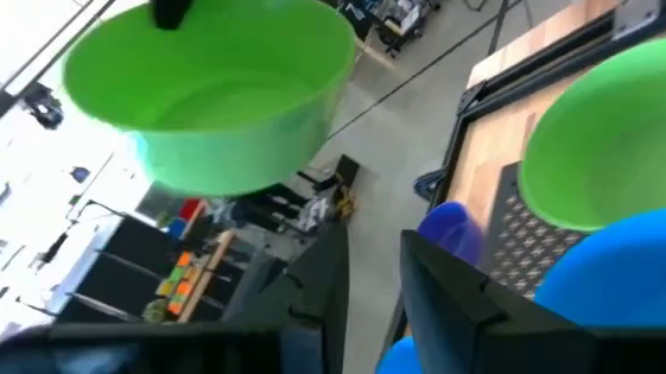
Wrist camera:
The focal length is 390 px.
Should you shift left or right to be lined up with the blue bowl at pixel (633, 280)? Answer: right
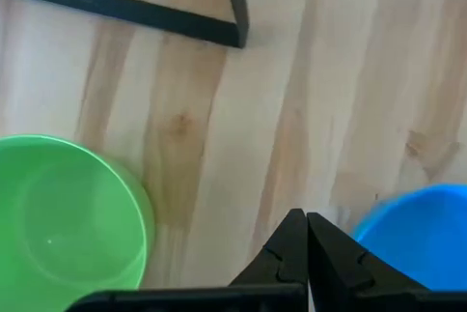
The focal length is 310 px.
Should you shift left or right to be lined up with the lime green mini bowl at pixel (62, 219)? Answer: left
